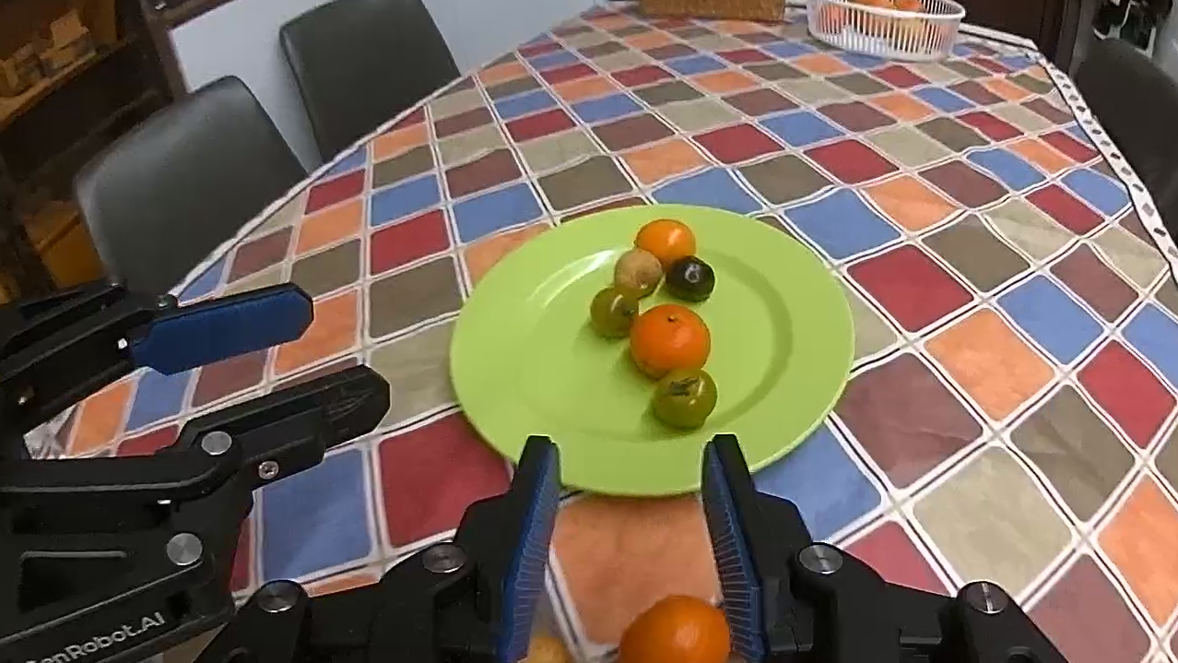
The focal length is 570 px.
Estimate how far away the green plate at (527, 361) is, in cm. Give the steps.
Actual size ≈ 21.2 cm
Edge pixels: (451, 350), (852, 350)
Apparent size = 852 - 451 = 401 px
Depth = focal length * actual size / apparent size = 570 * 21.2 / 401 = 30.1 cm
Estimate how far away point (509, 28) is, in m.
1.508
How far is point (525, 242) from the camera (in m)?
0.368
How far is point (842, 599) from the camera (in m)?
0.068
